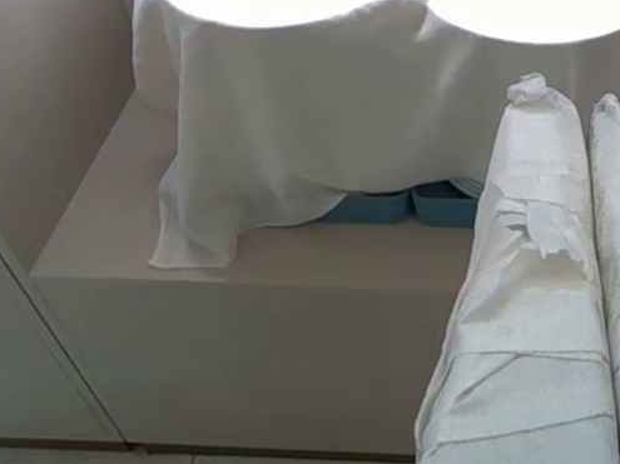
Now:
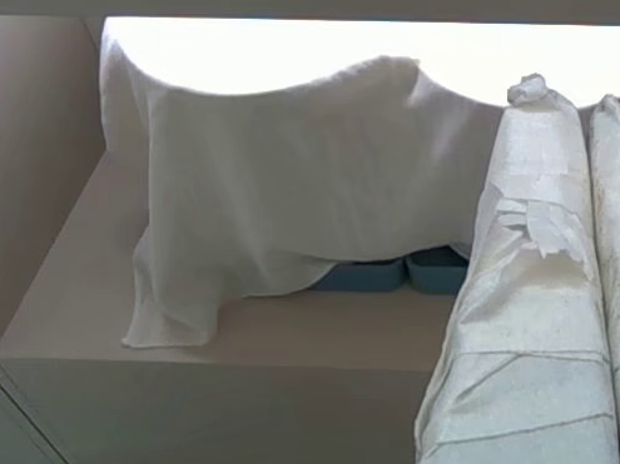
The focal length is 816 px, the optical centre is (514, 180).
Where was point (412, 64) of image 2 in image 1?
[421, 3]
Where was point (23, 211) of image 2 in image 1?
[57, 145]
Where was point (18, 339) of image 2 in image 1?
[52, 261]
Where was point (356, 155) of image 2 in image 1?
[368, 87]
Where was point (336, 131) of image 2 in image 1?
[351, 64]
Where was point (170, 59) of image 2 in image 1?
out of view
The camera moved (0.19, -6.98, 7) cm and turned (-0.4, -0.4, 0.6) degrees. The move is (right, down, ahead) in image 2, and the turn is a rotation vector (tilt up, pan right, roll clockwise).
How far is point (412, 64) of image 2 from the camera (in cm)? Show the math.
Same point in image 1: (421, 3)
Lens distortion: small
Corrected for the turn = (421, 3) rotated by (0.4, 0.4, -0.6) degrees = (425, -2)
Parallax in y = -2 - 64 = -66 px
Pixels from centre = -2 - 180 = -182 px
Depth = (focal length · move down - pixels from centre · move ahead) / parallax = (816 · (-6.98) - (-182) · 7) / (-66) = (-5695.68 - (-1274)) / (-66) = -4421.68 / (-66) = 67.0 cm
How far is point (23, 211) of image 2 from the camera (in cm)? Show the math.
Same point in image 1: (57, 145)
Lens distortion: small
Corrected for the turn = (57, 145) rotated by (0.4, 0.4, -0.6) degrees = (64, 144)
Parallax in y = 144 - 211 = -67 px
Pixels from centre = 144 - 180 = -36 px
Depth = (focal length · move down - pixels from centre · move ahead) / parallax = (816 · (-6.98) - (-36) · 7) / (-67) = (-5695.68 - (-252)) / (-67) = -5443.68 / (-67) = 81.2 cm
